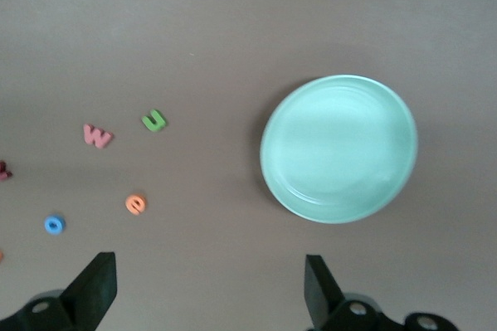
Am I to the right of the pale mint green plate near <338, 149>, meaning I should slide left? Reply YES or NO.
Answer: NO
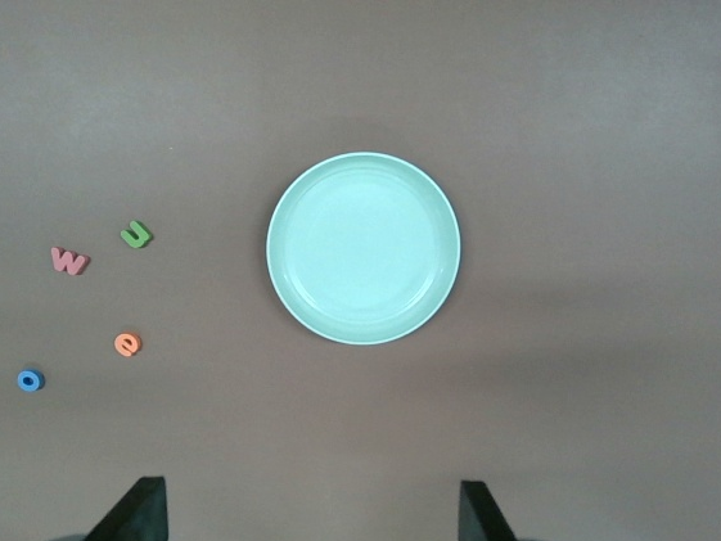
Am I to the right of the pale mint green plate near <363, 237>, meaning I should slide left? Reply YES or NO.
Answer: NO
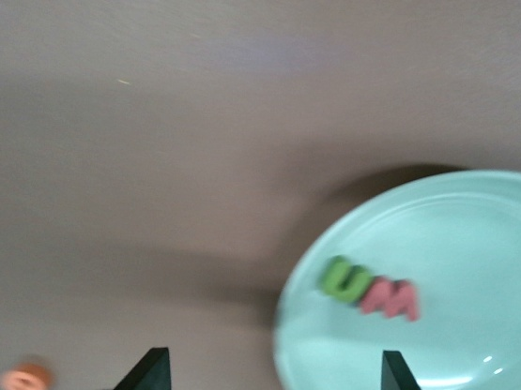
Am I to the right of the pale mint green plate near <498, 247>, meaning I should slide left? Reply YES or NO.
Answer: NO
